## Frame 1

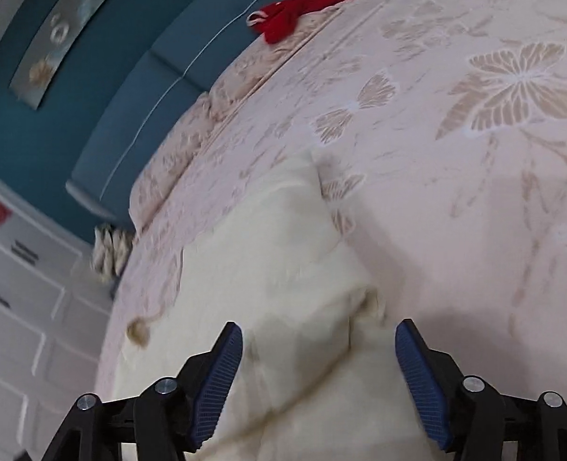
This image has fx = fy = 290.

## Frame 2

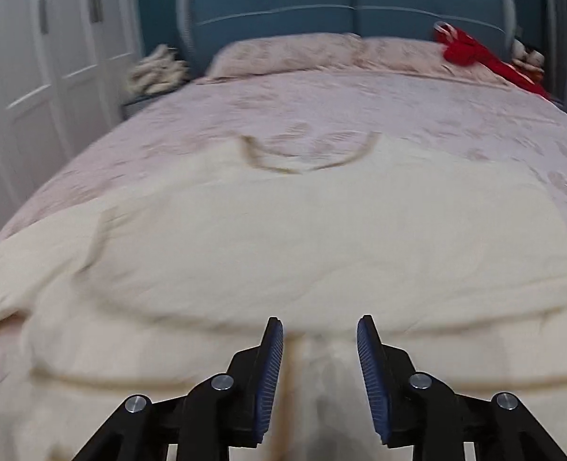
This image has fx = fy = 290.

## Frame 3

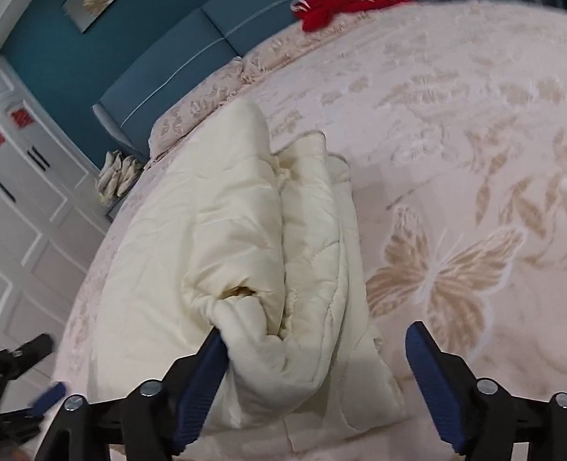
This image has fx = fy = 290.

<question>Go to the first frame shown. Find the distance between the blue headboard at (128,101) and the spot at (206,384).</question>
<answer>175.9 centimetres.</answer>
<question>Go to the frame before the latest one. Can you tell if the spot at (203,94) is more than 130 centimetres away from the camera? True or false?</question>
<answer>False.</answer>
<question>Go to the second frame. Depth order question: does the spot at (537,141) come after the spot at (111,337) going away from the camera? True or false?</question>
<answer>True.</answer>
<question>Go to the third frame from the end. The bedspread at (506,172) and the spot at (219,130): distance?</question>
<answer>107.1 centimetres.</answer>
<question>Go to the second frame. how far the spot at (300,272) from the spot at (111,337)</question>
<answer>14.2 centimetres.</answer>
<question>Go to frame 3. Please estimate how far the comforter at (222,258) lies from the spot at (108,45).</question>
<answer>224.1 centimetres.</answer>
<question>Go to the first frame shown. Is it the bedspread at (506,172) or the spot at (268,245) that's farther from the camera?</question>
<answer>The spot at (268,245).</answer>
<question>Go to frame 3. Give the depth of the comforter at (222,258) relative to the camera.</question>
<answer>14.0 centimetres.</answer>
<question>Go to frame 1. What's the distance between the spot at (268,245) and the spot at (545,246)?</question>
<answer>16.1 centimetres.</answer>
